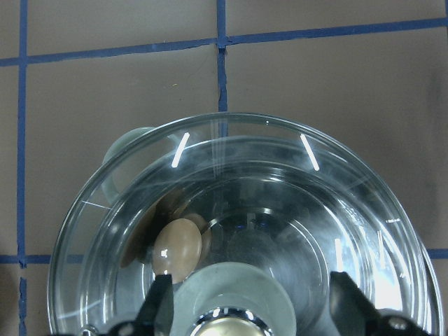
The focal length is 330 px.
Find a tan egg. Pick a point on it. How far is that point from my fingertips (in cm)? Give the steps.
Where the fingertips would meet: at (249, 285), depth ≈ 16.0 cm
Tan egg: at (178, 245), depth ≈ 28.0 cm
Forward = object depth - fingertip depth = 28.0 - 16.0 = 12.0 cm
Right of the fingertips ≈ -5.2 cm
Down from the fingertips ≈ 0.9 cm
Straight-line distance = sqrt(forward^2 + right^2 + down^2) = sqrt(12.0^2 + (-5.2)^2 + 0.9^2) = 13.1 cm
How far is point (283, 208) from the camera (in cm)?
29.2
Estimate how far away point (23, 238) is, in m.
0.38
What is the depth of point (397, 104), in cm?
33.6
